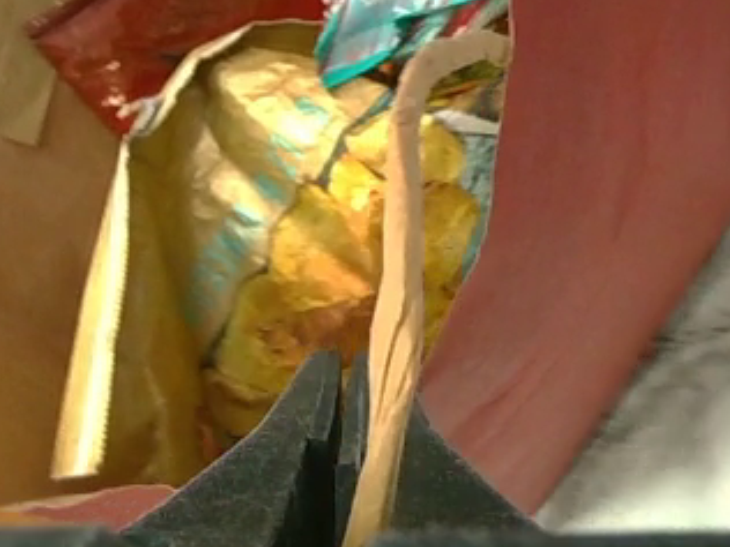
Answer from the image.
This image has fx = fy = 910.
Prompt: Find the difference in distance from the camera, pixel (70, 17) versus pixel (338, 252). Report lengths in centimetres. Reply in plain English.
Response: 8.0 cm.

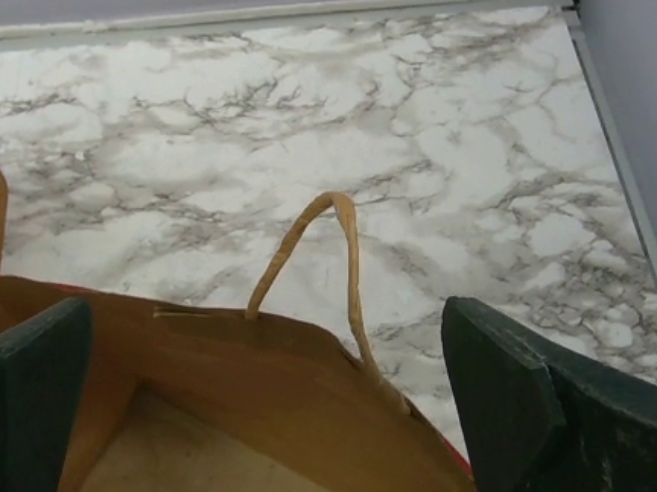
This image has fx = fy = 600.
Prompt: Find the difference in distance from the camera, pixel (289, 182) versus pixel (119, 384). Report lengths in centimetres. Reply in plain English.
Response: 13.6 cm.

